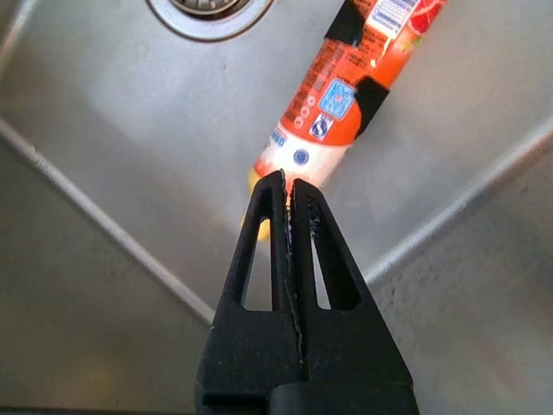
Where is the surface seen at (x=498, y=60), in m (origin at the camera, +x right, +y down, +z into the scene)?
(0.150, -0.100, 0.290)

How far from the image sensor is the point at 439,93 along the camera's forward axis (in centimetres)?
30.3

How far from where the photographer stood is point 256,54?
0.317 metres

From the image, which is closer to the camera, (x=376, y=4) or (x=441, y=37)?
(x=376, y=4)

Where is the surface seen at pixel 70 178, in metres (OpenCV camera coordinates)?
(-0.191, -0.027, 0.365)

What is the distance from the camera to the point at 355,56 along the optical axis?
255 millimetres

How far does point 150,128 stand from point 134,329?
16.5 cm

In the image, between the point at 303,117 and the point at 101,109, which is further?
the point at 101,109

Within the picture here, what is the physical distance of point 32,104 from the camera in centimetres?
34.5

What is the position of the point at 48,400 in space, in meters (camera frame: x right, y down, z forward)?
(-0.140, 0.118, 0.241)

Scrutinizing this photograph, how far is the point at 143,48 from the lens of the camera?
1.064 ft

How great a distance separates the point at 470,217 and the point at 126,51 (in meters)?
0.294

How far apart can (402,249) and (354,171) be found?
0.074 metres

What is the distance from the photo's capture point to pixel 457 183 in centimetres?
31.5

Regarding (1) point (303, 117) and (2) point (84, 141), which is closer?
(1) point (303, 117)

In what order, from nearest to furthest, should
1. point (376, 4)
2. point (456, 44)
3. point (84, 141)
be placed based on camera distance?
point (376, 4), point (456, 44), point (84, 141)

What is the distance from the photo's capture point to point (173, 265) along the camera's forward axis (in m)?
0.376

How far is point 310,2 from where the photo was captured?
299mm

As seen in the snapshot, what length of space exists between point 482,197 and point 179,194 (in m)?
0.237

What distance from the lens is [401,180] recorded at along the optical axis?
325 millimetres

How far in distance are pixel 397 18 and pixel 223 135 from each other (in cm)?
15.6

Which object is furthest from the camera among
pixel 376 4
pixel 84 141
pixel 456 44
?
pixel 84 141

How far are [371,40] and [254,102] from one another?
0.354 feet
